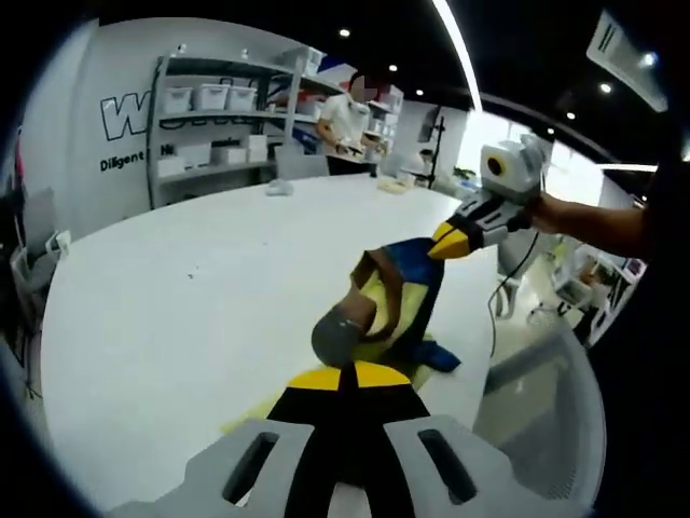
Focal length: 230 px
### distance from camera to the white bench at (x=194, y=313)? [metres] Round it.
0.34

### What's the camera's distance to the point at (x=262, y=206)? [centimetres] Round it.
85

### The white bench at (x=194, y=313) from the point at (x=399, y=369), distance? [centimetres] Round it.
36

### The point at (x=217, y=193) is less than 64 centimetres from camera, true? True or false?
false

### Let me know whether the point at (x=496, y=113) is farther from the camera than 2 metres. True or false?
true

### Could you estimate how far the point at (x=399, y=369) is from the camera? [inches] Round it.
12

